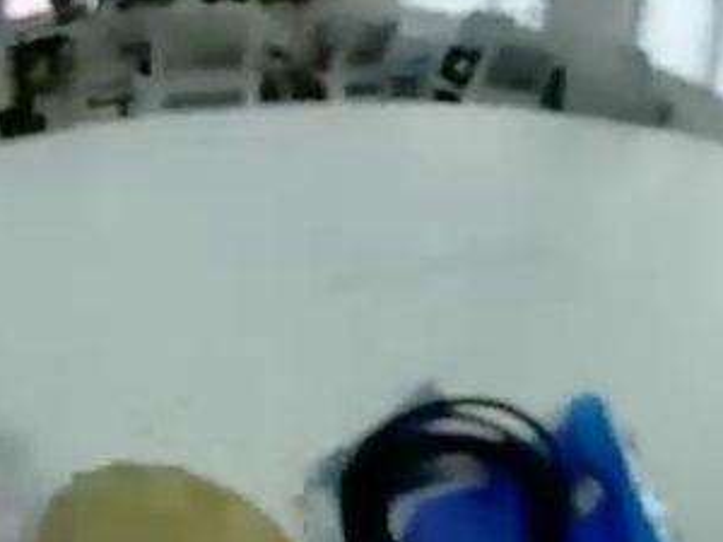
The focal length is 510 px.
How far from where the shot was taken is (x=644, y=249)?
0.570 meters

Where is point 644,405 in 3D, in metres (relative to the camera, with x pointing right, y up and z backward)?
(0.210, -0.091, -0.326)

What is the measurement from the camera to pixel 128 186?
56.8 cm

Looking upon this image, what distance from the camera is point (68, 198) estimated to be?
1.756 feet

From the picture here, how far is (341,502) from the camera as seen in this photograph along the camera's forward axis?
0.220m

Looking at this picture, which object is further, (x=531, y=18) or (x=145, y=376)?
(x=531, y=18)

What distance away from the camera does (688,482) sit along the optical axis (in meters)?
0.266

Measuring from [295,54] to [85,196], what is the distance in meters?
2.122

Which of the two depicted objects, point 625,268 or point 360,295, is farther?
point 625,268

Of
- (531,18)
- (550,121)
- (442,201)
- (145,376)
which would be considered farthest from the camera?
(531,18)

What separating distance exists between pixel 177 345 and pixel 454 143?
62.9cm

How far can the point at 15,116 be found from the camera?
2898mm

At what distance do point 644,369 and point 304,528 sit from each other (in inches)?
11.69

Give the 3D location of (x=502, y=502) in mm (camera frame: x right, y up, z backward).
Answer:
(72, -111, -228)

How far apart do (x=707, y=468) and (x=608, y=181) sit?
2.014 feet

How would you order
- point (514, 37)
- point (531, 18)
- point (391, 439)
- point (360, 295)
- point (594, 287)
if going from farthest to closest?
point (531, 18)
point (514, 37)
point (594, 287)
point (360, 295)
point (391, 439)

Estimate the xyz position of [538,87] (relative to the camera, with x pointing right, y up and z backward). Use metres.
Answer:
(0.865, 0.912, -2.297)

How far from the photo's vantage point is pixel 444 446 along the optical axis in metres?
0.245

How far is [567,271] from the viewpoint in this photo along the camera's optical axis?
0.486 m

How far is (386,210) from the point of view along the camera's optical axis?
1.816ft

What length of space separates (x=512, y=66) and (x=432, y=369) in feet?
7.295

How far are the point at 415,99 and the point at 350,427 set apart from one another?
2575mm

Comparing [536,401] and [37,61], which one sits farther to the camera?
[37,61]
